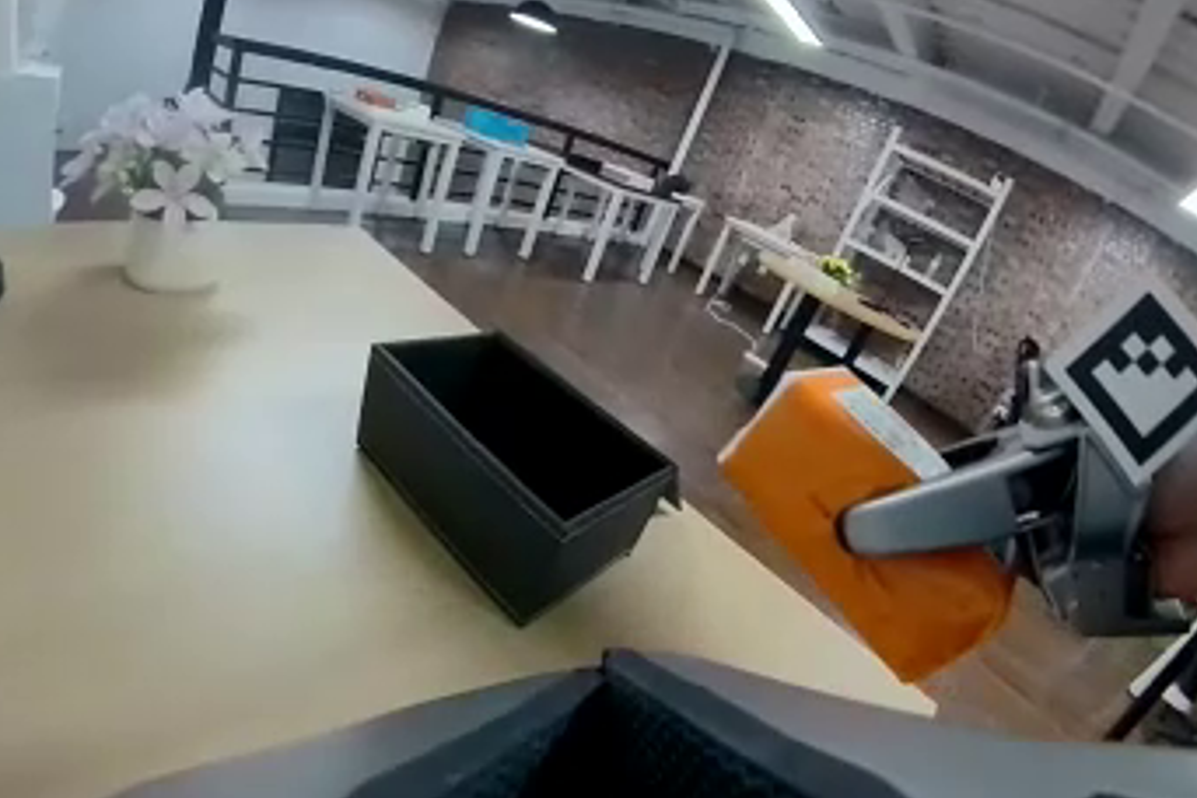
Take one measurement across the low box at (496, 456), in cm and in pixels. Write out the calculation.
True size ≈ 15.2 cm
Opposite edges: (427, 526), (568, 385)
Size in pixels = sqrt((568 - 427)^2 + (526 - 385)^2) = 199 px
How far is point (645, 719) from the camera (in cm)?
8.7
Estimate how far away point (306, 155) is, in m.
3.13
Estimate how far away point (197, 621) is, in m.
0.23
